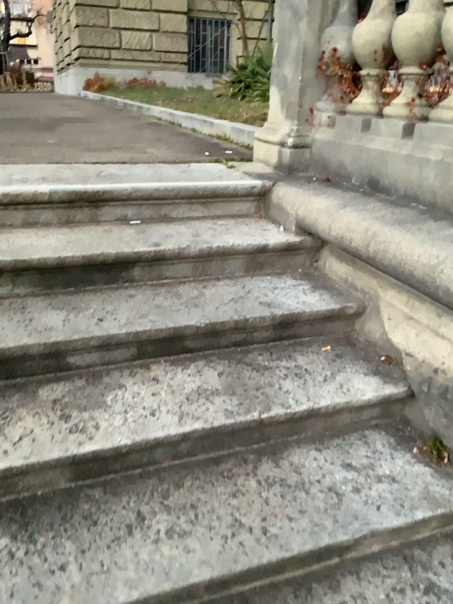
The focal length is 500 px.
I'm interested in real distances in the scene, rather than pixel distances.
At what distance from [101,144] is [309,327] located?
2.26 metres

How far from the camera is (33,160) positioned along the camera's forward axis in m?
2.80

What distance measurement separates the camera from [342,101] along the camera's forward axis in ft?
6.85

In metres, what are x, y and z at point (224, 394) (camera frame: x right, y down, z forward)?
(0.00, 0.29, 1.45)

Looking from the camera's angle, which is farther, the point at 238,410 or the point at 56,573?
the point at 238,410

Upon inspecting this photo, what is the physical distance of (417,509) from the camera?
126cm

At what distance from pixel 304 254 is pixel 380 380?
0.63 metres

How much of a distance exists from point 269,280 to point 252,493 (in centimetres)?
83

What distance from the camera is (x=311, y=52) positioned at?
218 cm

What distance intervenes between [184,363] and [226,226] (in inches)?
26.2

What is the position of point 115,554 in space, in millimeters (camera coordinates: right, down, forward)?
(-244, 575, 1106)

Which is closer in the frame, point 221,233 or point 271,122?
point 221,233

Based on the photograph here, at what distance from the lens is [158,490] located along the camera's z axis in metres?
1.28

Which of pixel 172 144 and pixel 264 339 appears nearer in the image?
pixel 264 339

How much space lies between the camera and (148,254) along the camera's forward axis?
1.77 metres

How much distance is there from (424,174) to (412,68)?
444 mm

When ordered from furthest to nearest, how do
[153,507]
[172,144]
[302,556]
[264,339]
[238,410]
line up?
[172,144], [264,339], [238,410], [153,507], [302,556]

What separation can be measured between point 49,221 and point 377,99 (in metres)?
1.34

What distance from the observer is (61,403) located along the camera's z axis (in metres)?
1.38

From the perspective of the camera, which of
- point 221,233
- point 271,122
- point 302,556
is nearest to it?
point 302,556

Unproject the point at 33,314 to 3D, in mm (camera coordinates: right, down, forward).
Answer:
(-603, 58, 1561)

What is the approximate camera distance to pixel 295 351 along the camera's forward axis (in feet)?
5.54

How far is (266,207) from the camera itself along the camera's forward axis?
216 centimetres
